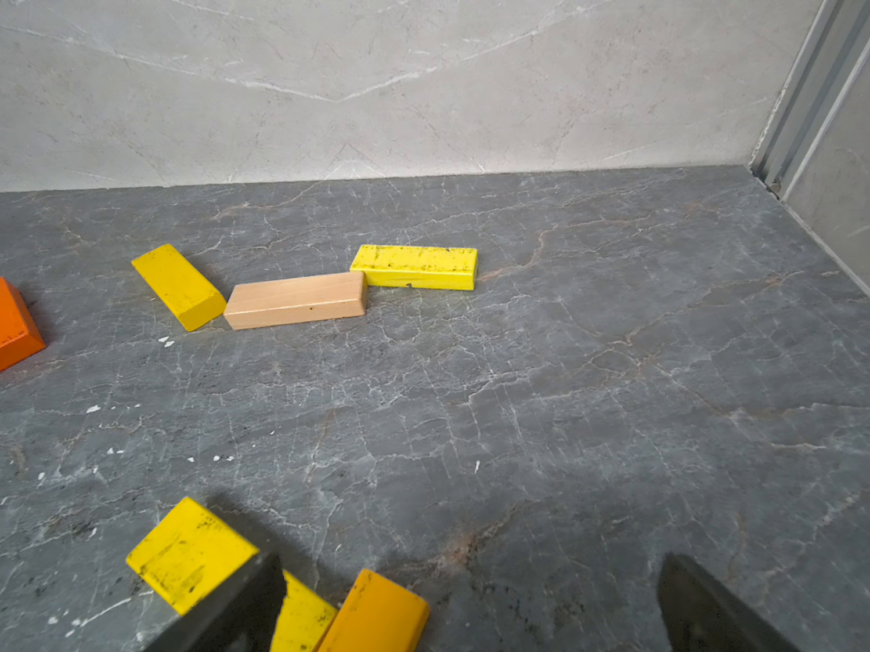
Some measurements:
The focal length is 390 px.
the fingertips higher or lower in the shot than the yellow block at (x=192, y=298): lower
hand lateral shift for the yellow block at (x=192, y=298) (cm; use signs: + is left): 19.4
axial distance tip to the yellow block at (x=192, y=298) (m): 0.187
